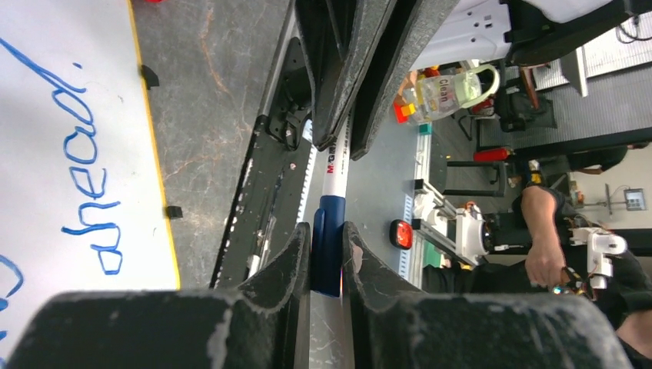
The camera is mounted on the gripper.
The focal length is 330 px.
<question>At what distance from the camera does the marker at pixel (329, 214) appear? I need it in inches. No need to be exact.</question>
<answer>5 inches.</answer>
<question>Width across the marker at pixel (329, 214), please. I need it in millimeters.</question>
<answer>It's about 10 millimeters across.</answer>
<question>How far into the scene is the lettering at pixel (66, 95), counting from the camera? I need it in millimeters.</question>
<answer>About 241 millimeters.</answer>
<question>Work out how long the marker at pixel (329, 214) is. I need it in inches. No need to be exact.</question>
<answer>About 2 inches.</answer>
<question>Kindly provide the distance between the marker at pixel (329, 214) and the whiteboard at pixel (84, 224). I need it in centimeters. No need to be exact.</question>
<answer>approx 21 centimeters</answer>
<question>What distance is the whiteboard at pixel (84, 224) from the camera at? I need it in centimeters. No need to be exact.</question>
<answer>Somewhere near 24 centimeters.</answer>
